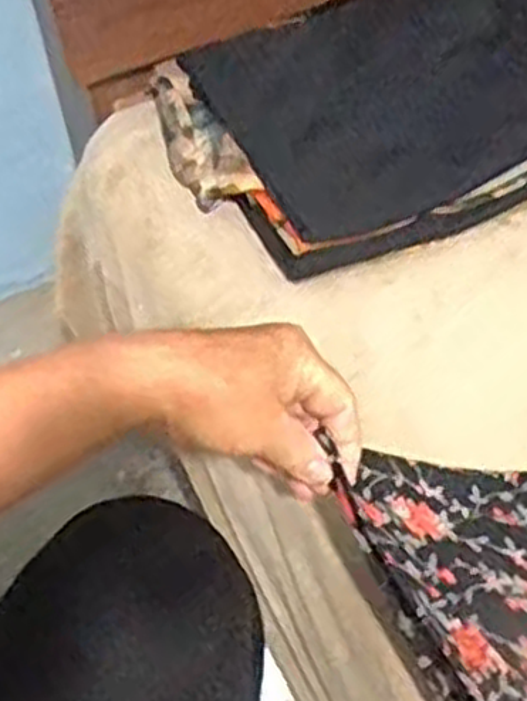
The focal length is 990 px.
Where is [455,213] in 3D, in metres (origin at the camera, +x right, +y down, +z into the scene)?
(0.144, -0.102, 0.757)

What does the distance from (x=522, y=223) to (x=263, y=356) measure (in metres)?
0.346

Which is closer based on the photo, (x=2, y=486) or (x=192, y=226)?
(x=2, y=486)

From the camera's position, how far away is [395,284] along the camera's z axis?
74.6 cm

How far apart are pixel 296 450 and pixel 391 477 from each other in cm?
7.4

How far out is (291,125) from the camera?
79.4cm

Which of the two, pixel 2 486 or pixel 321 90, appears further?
pixel 321 90

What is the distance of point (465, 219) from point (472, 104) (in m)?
0.111

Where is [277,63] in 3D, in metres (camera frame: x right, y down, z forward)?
(0.011, -0.233, 0.819)

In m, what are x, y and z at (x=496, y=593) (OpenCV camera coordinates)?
(0.127, 0.133, 0.542)

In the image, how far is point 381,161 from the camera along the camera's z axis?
79.4 cm

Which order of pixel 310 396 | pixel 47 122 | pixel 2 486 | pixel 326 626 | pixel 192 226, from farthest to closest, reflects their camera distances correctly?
pixel 47 122 > pixel 192 226 > pixel 326 626 > pixel 310 396 > pixel 2 486

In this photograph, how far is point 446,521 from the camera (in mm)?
562

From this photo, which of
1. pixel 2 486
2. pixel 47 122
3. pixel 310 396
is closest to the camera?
pixel 2 486

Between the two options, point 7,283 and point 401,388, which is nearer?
point 401,388

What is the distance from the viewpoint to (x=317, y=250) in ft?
2.381

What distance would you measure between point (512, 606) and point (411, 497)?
0.262ft

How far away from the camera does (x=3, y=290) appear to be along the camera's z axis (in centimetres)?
121.3

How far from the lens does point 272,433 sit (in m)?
0.509

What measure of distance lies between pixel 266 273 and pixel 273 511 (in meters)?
0.186

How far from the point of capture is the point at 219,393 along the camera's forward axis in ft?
1.592

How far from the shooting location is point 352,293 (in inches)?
29.19

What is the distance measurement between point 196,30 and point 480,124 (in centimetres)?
26.9
